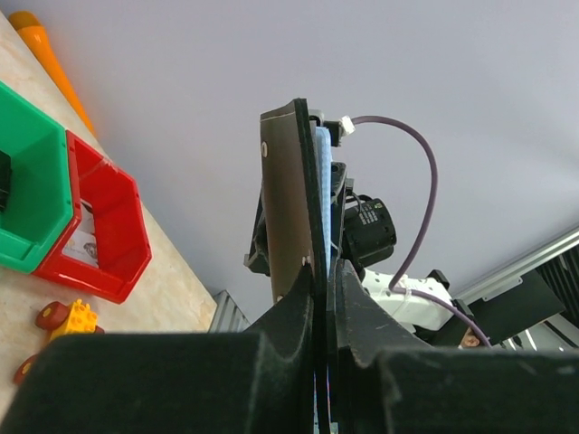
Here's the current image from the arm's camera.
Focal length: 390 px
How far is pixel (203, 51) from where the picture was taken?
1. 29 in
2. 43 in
1
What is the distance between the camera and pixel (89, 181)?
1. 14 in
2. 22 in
2
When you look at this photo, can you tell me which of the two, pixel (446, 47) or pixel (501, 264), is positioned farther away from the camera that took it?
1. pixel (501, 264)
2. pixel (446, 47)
1
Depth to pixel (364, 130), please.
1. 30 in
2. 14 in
1
